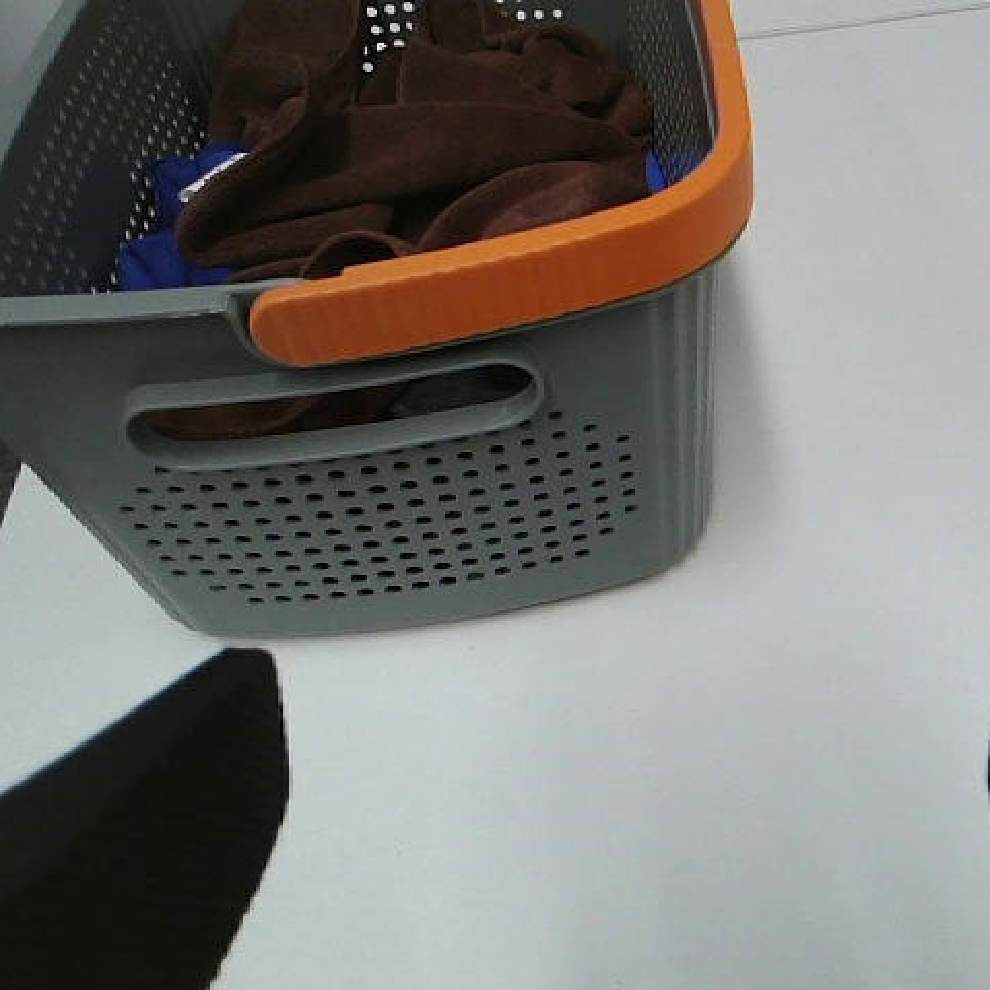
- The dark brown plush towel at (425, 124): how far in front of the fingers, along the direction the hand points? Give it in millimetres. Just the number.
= 350
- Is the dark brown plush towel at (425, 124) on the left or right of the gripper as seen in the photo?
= left
